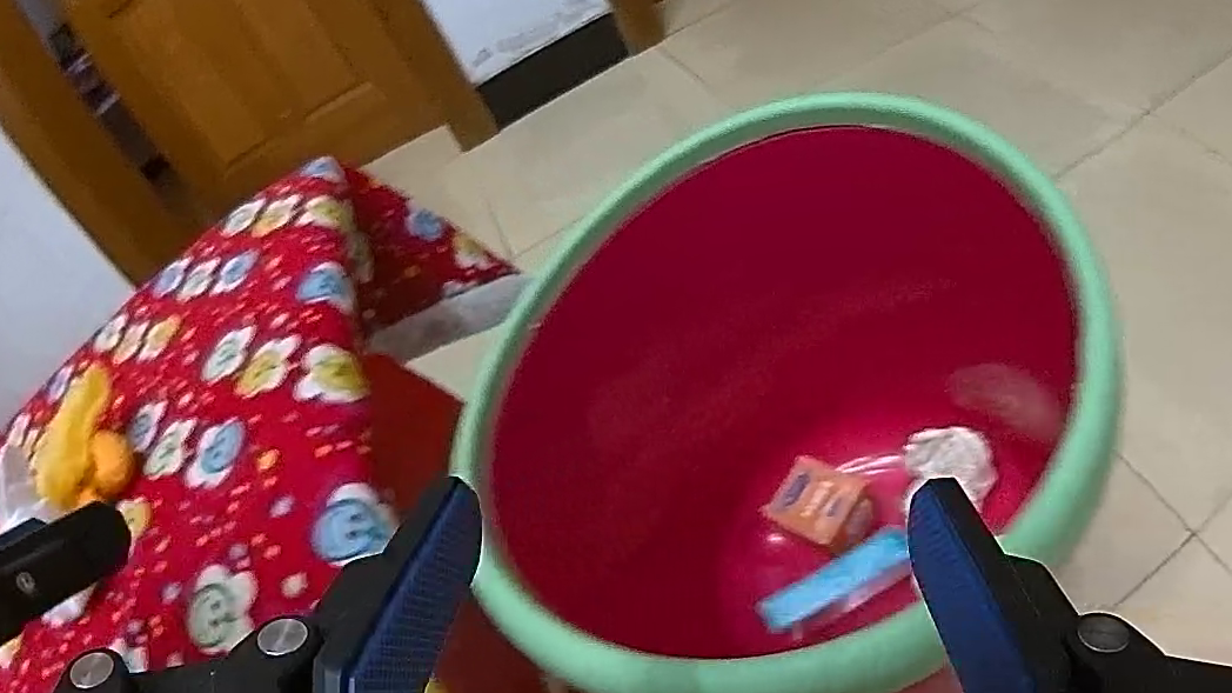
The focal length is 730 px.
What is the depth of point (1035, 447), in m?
0.351
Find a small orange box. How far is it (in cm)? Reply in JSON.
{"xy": [818, 502], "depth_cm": 41.0}
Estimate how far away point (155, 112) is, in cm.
146.6
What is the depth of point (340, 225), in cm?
38.9
